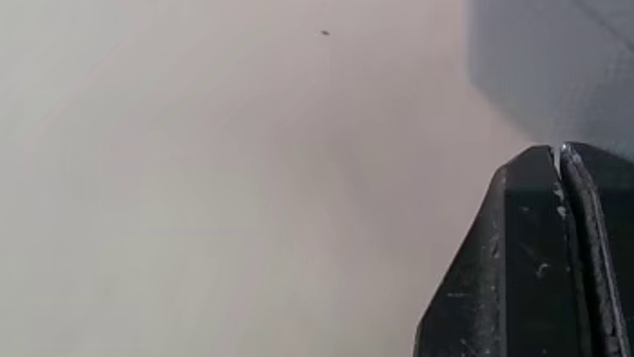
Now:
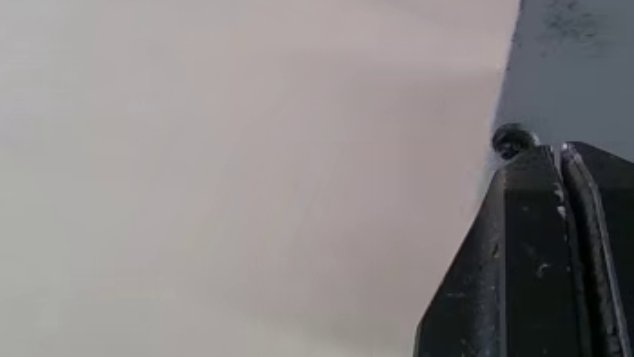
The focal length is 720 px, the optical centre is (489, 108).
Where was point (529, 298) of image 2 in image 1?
on the gripper
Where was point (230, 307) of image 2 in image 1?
[204, 221]
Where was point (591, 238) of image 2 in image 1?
on the gripper
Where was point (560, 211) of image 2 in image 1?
on the gripper
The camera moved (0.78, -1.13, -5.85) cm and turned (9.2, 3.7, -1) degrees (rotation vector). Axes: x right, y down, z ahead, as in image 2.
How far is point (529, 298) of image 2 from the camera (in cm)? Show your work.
Match in image 1: it moves with the camera, so can't triangulate
Depth ~ 6.4 cm
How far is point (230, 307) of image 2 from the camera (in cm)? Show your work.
Match in image 1: (204, 221)
Lens distortion: small
Without the rotation = (204, 221) rotated by (-9.2, -3.7, 1) degrees = (133, 343)
Parallax in x = 133 - 230 = -97 px
Pixels from centre = 133 - 489 = -356 px
Depth = (focal length * move right - pixels from centre * move ahead) / parallax = (720 * 0.78 - (-356) * (-5.85)) / (-97) = (561.6 - 2082.6) / (-97) = -1521 / (-97) = 15.7 cm
